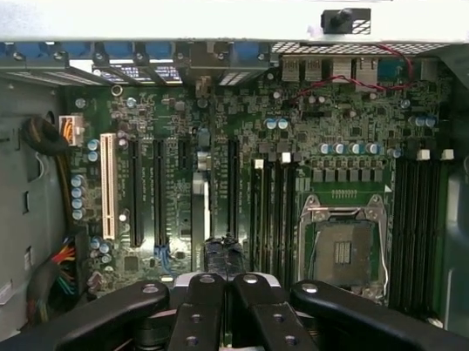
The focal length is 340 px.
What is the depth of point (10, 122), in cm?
20.9
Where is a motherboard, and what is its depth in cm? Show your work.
Pixel: (280, 164)
Endpoints: (71, 178), (439, 182)
Span in pixels = sqrt((439 - 71)^2 + (182 - 178)^2) = 368 px
True span: about 31.0 cm
Depth = focal length * true span / span in pixels = 340 * 31.0 / 368 = 28.6 cm
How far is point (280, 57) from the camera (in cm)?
25.8
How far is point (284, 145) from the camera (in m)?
0.284
